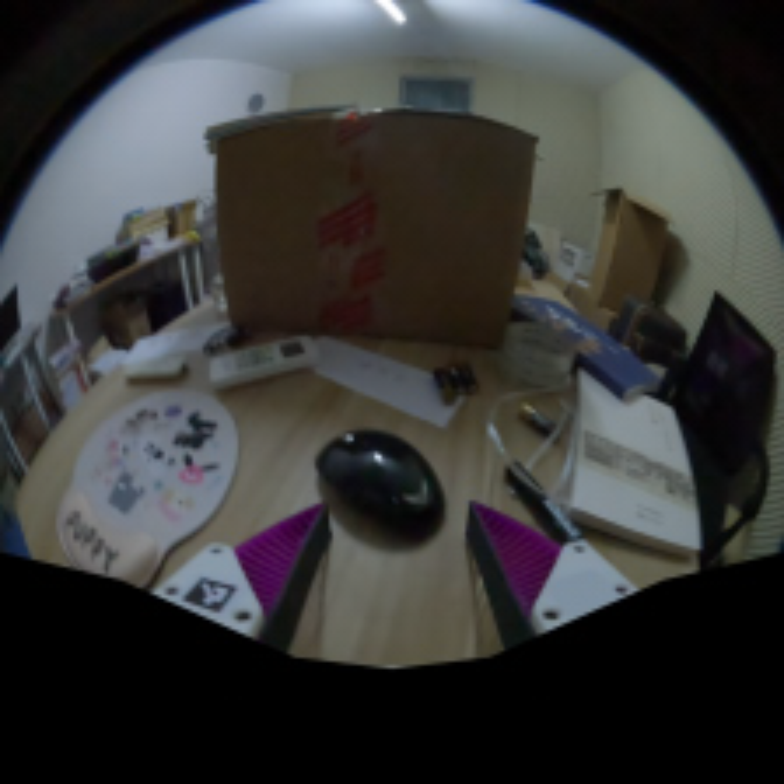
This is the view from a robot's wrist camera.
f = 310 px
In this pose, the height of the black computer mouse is 3.4 cm.
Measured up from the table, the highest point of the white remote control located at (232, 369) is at 2.0 cm.
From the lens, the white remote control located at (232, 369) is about 31.7 cm away.
